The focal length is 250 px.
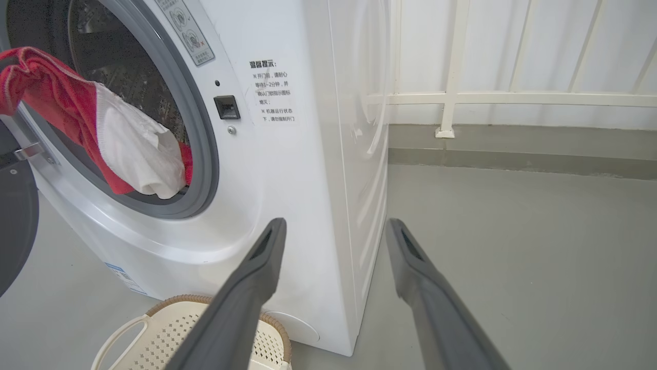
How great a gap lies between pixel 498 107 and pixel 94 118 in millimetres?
1186

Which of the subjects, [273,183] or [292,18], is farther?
[273,183]

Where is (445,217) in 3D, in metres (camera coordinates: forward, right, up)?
(0.717, 0.344, -0.093)

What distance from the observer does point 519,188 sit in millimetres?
771

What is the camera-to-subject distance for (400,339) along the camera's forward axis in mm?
468

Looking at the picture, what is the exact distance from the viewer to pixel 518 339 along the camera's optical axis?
43.7cm

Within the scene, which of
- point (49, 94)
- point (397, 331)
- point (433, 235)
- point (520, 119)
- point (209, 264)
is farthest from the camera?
point (520, 119)

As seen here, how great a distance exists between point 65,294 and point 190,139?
2.588ft

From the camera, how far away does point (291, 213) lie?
10.48 inches

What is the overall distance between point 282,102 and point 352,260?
233 millimetres

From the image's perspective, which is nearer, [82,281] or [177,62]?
[177,62]

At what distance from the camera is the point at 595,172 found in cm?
77.6

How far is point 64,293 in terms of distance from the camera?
672 mm

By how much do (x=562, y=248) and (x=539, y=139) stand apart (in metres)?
0.491

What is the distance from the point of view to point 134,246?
449mm

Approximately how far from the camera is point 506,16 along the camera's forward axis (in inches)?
30.89

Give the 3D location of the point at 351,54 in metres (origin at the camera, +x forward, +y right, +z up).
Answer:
(0.254, 0.026, 0.133)

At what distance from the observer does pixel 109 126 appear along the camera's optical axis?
273mm

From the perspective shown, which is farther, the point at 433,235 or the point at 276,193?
the point at 433,235

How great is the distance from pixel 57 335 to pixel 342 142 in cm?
83.2

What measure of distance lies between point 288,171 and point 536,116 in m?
1.136

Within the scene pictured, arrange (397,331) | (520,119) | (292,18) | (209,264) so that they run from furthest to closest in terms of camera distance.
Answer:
(520,119) > (397,331) > (209,264) > (292,18)

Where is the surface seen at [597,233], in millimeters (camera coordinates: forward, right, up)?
(596, 684, -121)
